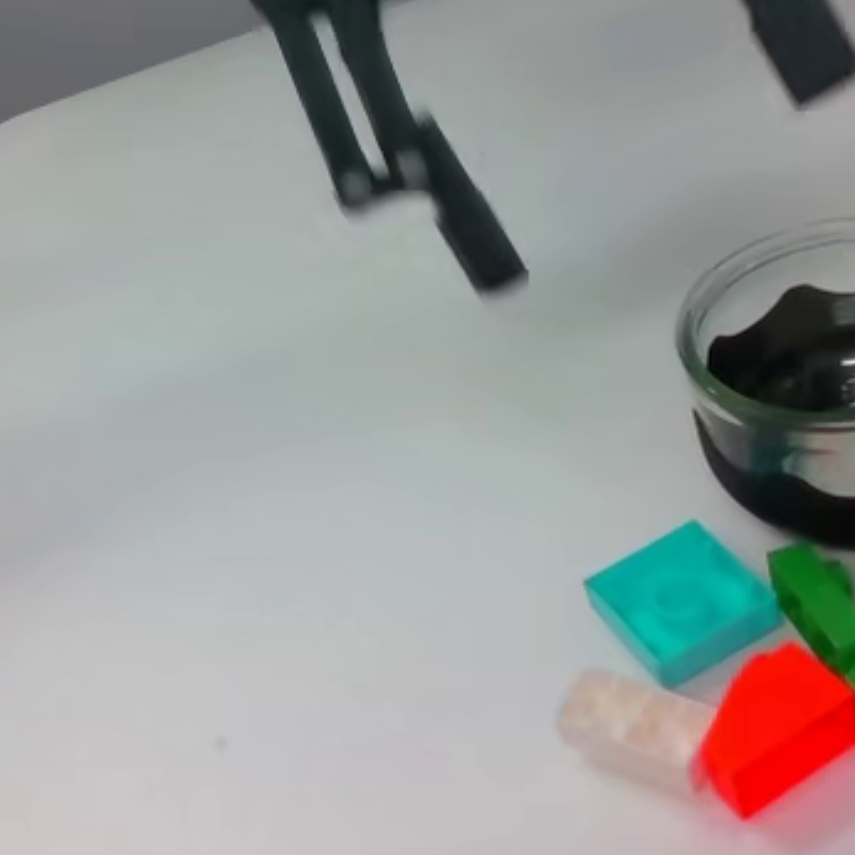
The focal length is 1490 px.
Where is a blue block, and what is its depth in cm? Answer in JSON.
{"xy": [683, 604], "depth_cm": 34.0}
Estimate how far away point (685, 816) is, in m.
0.311
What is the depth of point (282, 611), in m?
0.393
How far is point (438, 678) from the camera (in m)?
0.359
